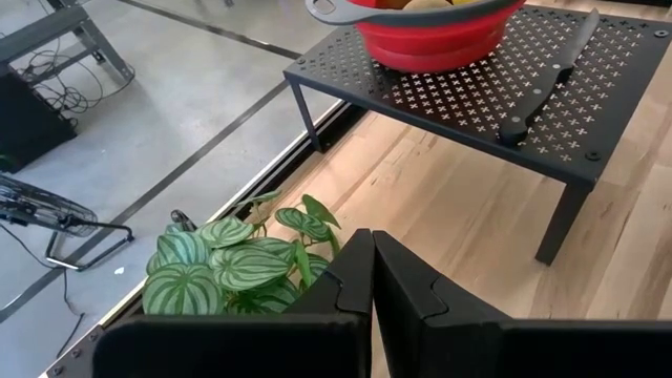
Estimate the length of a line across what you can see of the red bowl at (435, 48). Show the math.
Actual span ≈ 12.4 cm
Edges: (369, 51), (503, 32)
Apparent span = sqrt((503 - 369)^2 + (51 - 32)^2) = 135 px
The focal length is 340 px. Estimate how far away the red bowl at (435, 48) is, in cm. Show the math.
Distance from the camera = focal length * actual span / apparent span = 340 * 12.4 / 135 = 31.2 cm
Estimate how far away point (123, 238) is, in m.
1.632
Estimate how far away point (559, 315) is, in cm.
30.4
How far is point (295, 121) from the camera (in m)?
1.935
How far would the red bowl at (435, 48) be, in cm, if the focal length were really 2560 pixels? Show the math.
Distance from the camera = focal length * actual span / apparent span = 2560 * 12.4 / 135 = 235.1 cm
